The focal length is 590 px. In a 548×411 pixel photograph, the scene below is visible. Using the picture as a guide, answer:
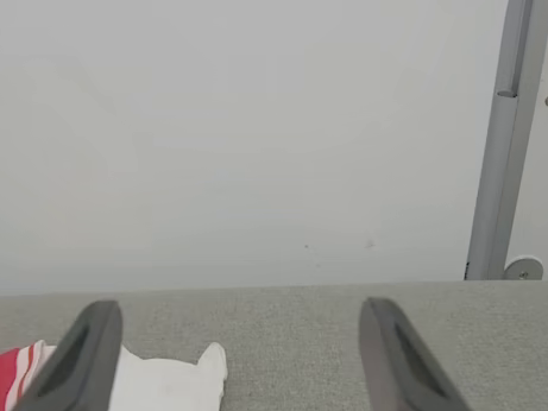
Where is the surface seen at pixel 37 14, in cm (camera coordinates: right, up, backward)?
(-20.3, 16.4, -49.4)

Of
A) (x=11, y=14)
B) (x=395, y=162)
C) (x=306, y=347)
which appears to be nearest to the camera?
(x=306, y=347)

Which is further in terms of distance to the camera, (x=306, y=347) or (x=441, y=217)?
(x=441, y=217)

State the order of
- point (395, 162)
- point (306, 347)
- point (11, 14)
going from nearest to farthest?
point (306, 347) < point (11, 14) < point (395, 162)

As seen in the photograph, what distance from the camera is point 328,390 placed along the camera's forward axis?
33.5 cm

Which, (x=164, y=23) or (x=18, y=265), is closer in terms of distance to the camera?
(x=164, y=23)

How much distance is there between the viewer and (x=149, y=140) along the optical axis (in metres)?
0.548

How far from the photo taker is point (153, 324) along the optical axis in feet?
1.299

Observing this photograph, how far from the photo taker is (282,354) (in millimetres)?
365

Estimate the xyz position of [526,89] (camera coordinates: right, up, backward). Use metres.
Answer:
(0.251, 0.115, -0.612)

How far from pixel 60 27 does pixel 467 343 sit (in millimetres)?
408

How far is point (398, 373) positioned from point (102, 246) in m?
0.536

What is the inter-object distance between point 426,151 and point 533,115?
0.448 feet

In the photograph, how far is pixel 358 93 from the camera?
0.546 metres

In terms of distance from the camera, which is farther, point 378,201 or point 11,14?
point 378,201

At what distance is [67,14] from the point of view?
0.496m

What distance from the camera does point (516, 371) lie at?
0.354 metres

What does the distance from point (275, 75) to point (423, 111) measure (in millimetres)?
142

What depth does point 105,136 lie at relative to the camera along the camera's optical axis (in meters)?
0.542

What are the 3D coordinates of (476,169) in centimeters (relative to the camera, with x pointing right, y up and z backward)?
(19.3, 3.4, -58.4)

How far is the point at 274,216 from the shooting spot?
0.589m

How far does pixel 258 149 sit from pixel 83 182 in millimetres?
171

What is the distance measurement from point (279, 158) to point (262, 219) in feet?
0.215
